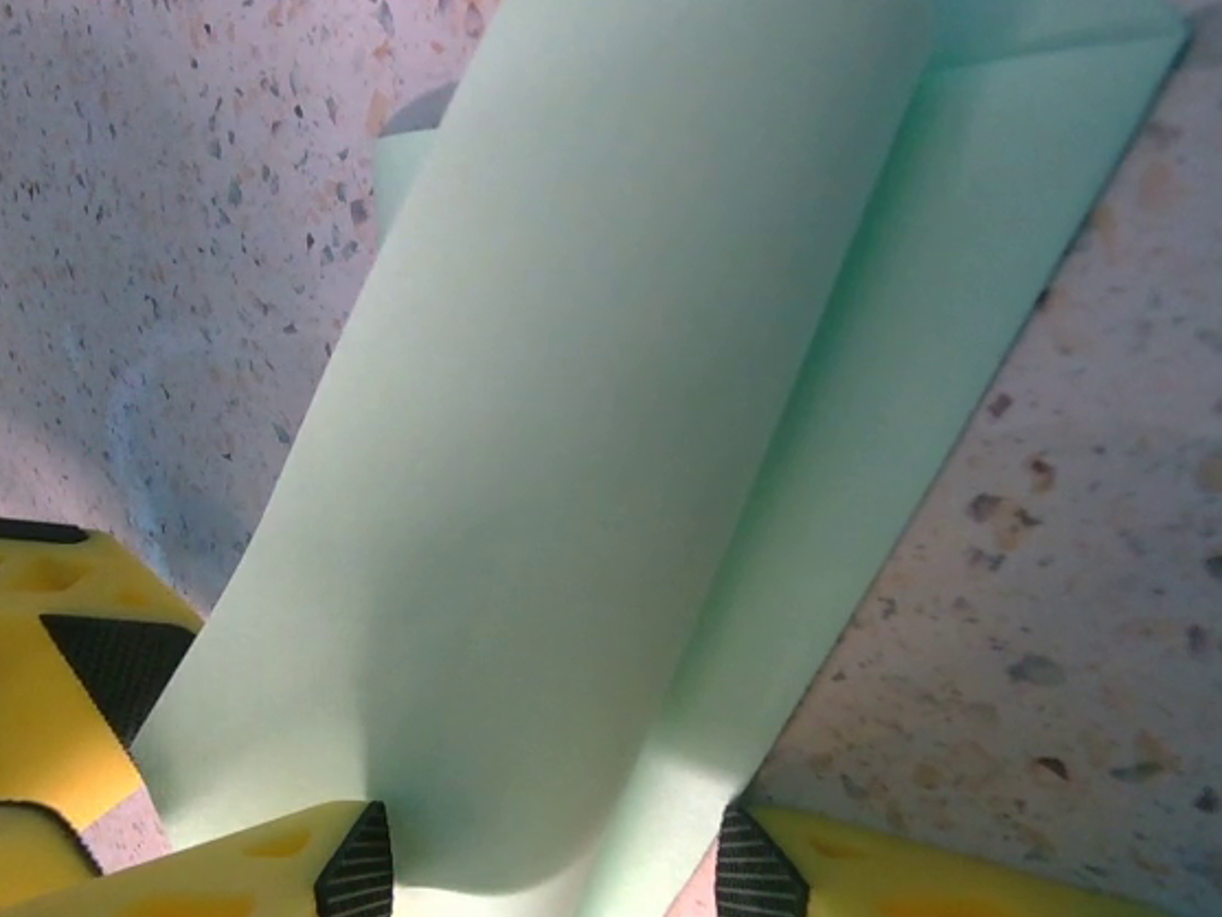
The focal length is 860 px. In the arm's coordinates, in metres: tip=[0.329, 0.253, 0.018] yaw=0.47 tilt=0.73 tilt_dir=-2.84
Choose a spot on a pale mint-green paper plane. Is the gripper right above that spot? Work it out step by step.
Pale mint-green paper plane: at (540, 593)
Spot straight below the gripper: (594, 816)
Error right in the image ≈ -0.004 m
Error up in the image ≈ 0.028 m
Image right, in the arm's axes = (cos(yaw), sin(yaw)) = (cos(0.47), sin(0.47)) = (0.892, 0.453)
Image up, in the arm's axes = (-sin(yaw), cos(yaw)) = (-0.453, 0.892)
Move = error right · image right + error up · image up = -0.004 · (0.892, 0.453) + 0.028 · (-0.453, 0.892) = (-0.016, 0.023) m
Goal = tip + move = (0.329, 0.253) + (-0.016, 0.023) = (0.313, 0.276) m
Distance to move = √((-0.016)² + 0.023²) = 0.028 m
Lined up (within 0.02 m)? 0.028 ≥ 0.02, so no
